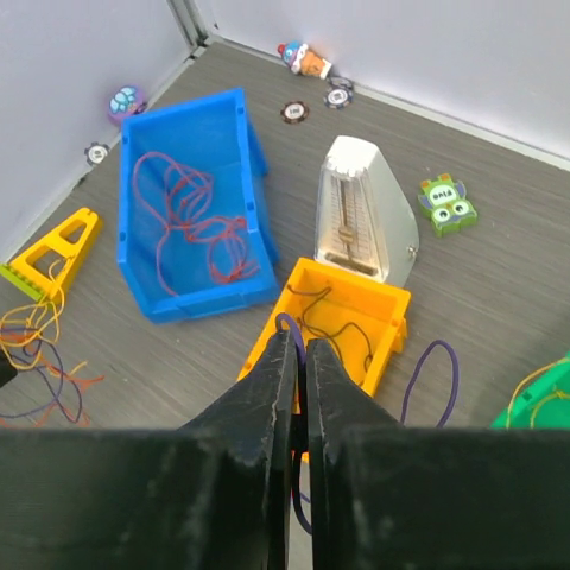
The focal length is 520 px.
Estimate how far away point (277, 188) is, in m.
0.67
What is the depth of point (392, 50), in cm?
64.7
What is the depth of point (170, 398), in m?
0.57
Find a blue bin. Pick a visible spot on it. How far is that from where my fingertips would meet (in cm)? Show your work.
Where the fingertips would meet: at (301, 345), depth ≈ 14.9 cm
Blue bin: at (202, 131), depth ≈ 62.8 cm
Forward = object depth - fingertip depth = 62.8 - 14.9 = 47.9 cm
Right of the fingertips ≈ -13.1 cm
Down from the fingertips ≈ -20.8 cm
Distance = sqrt(forward^2 + right^2 + down^2) = sqrt(47.9^2 + (-13.1)^2 + (-20.8)^2) = 53.8 cm
